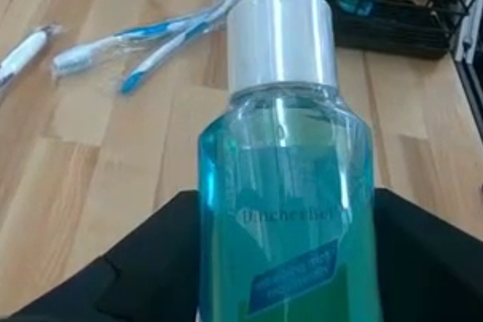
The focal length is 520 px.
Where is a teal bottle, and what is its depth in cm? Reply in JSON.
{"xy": [284, 246], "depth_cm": 8.9}
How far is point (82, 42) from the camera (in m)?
0.434
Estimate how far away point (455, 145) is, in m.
0.448
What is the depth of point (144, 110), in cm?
39.9
